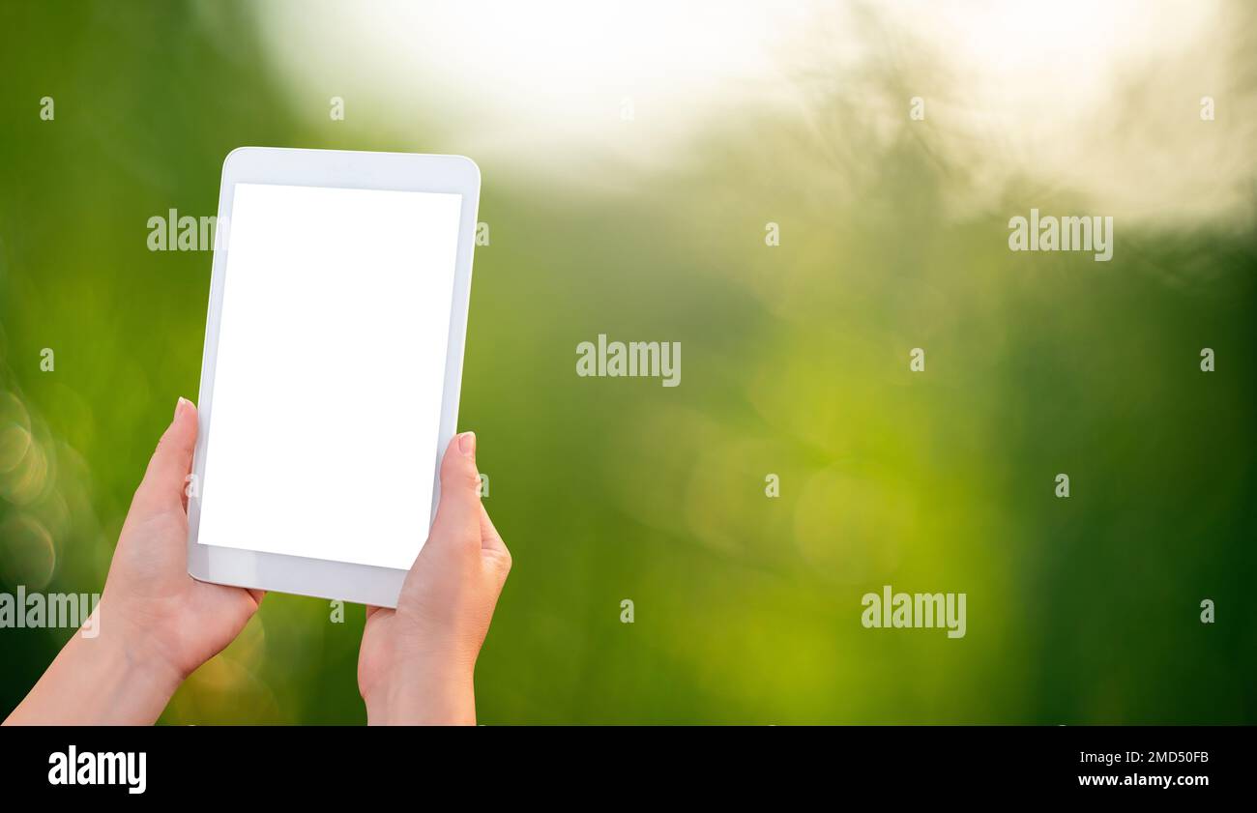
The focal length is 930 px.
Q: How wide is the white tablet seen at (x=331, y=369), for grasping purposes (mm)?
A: 114 millimeters
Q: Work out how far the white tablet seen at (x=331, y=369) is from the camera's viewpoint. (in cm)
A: 41.2 centimeters
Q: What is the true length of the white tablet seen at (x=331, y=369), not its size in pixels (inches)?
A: 7.8 inches
